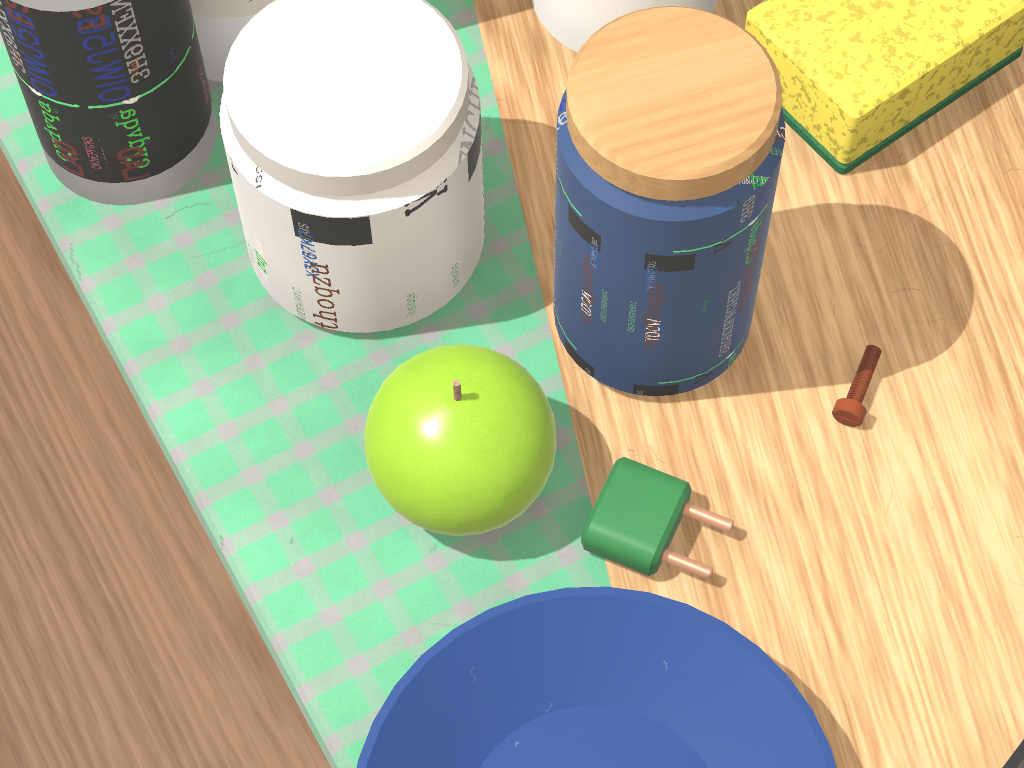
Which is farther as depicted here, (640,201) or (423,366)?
(423,366)

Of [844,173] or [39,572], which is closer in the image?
[844,173]

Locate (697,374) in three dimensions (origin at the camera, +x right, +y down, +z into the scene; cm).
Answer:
(6.5, -0.3, 71.4)

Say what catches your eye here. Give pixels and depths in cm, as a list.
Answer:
- plug (644, 519): 68.8 cm

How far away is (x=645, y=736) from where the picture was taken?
0.66m

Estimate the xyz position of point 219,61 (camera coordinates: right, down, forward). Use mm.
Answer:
(-112, -124, 787)

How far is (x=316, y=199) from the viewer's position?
2.196 ft

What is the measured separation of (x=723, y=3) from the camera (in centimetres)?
81.4

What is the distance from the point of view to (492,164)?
778 mm

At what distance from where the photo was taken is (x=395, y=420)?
2.182 feet

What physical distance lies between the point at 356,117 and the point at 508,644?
17.8cm

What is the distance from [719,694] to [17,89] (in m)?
0.36

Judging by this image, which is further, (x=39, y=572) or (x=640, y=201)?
(x=39, y=572)

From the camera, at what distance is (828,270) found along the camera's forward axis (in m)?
0.75

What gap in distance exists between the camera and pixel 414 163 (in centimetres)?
66.2

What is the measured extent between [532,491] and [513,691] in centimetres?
6.6

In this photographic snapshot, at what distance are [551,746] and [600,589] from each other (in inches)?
2.09

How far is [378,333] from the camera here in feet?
2.44
